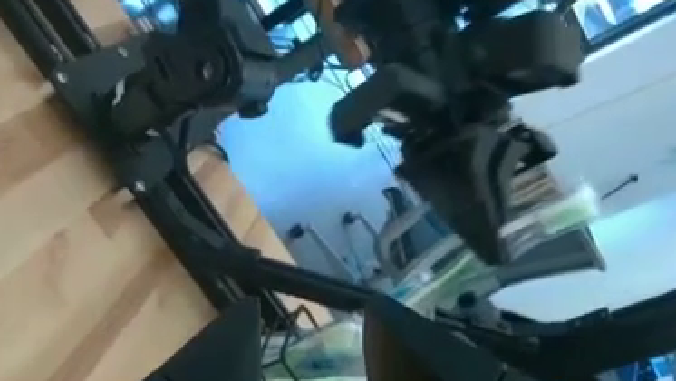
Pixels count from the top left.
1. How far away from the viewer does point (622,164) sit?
4.12 meters
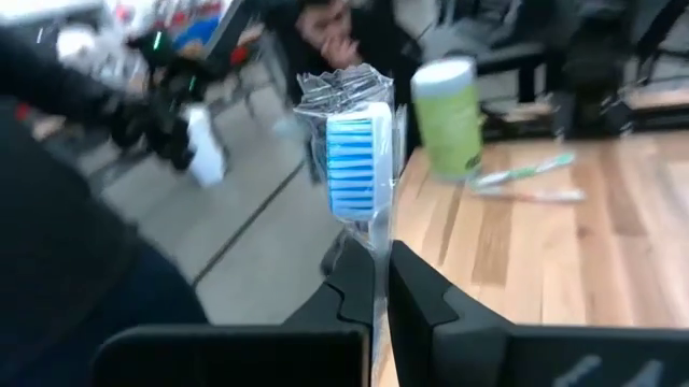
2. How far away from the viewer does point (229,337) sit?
0.03 meters
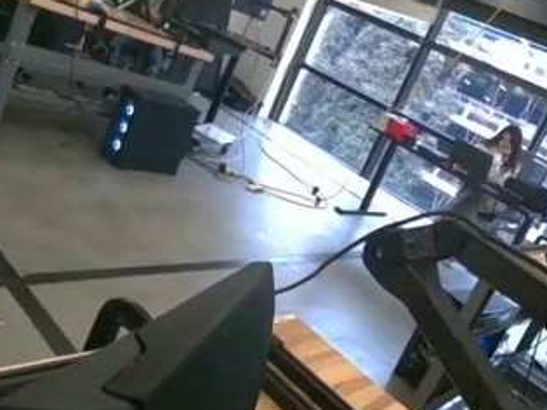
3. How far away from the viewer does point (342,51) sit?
5.27 meters
